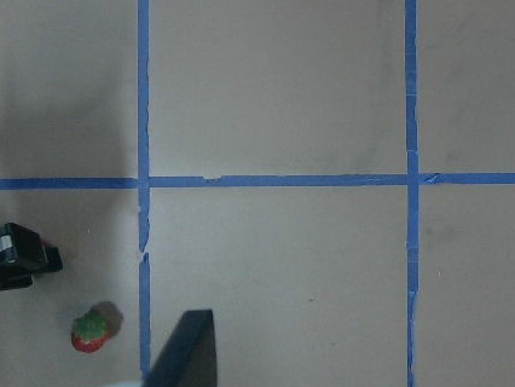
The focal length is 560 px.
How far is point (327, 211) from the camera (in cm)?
50.6
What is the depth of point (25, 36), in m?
0.507
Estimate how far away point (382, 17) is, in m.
0.504
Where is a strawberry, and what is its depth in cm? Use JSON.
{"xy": [88, 329], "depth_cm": 48.2}
